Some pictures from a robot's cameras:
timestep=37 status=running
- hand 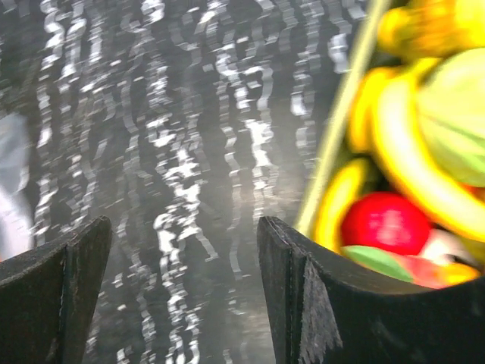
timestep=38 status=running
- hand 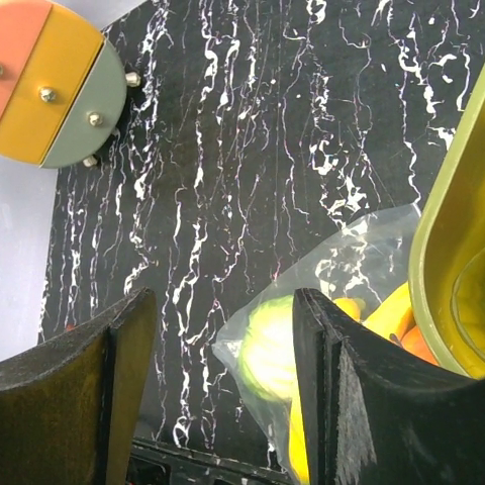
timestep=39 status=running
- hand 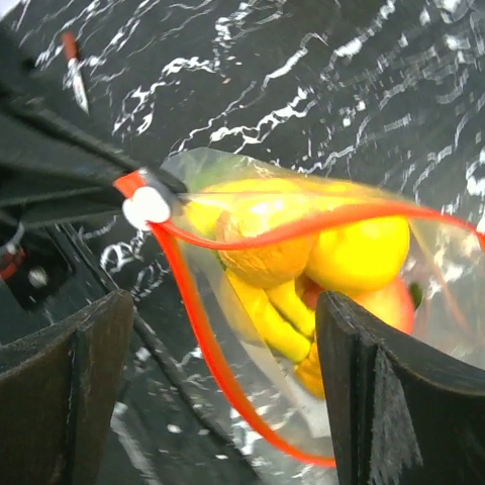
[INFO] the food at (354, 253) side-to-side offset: 0.071 m right
